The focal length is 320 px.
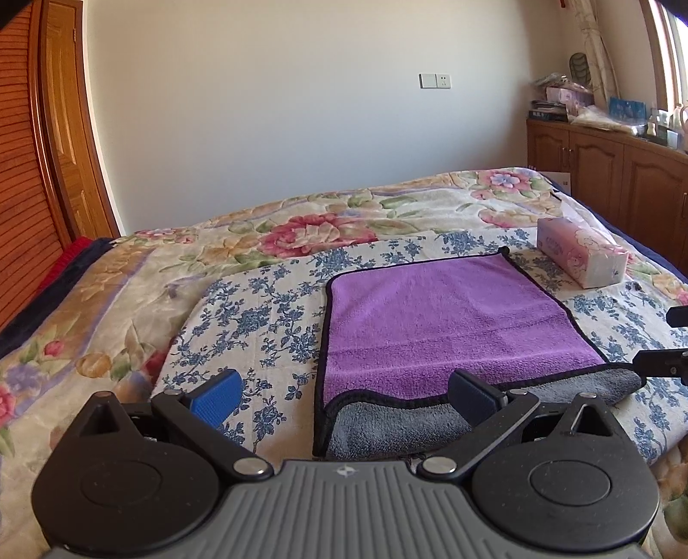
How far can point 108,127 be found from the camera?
1.23 meters

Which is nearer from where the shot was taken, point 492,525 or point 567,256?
point 492,525

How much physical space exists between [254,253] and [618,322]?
661 mm

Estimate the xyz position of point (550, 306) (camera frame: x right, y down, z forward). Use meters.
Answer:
(0.236, 0.010, 0.319)

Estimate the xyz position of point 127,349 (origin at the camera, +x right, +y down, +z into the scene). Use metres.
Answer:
(-0.339, 0.080, 0.405)

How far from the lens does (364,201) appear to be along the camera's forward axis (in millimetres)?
840

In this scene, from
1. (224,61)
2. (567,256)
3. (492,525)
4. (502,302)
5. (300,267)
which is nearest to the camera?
(492,525)

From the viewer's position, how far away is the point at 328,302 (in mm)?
406

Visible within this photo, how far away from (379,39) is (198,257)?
4.633 ft

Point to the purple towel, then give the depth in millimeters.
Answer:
(447,318), 342 millimeters

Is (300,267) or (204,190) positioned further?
(204,190)

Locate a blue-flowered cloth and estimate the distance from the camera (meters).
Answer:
(257, 318), 0.404 meters

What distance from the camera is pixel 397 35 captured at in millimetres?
1208

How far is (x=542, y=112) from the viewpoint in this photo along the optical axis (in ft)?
4.27

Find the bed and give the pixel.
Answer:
(107, 301)

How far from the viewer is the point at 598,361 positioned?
0.24 metres

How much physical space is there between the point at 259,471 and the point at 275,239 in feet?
2.25

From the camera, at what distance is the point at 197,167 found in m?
1.46

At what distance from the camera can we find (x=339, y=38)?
120.3cm

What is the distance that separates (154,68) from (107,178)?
68.6 cm
